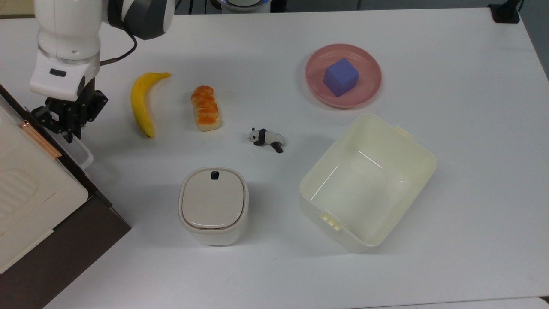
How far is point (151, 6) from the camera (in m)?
0.59
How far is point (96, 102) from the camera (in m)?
0.72
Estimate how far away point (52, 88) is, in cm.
55.5
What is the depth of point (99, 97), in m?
0.72
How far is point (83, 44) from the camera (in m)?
0.56
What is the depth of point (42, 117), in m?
0.65
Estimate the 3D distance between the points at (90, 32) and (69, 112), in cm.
18.6
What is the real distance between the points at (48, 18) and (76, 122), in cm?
25.9
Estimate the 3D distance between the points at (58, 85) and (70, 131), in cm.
18.8
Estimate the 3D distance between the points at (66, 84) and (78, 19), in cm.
9.9
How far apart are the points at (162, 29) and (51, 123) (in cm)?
26.1
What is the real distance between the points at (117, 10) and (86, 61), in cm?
9.1
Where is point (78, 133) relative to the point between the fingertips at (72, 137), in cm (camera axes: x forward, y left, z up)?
-1.2, -1.8, 0.7
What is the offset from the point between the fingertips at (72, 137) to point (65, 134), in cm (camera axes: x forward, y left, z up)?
-3.0, -0.3, 0.4
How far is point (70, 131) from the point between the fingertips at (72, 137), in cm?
3.6
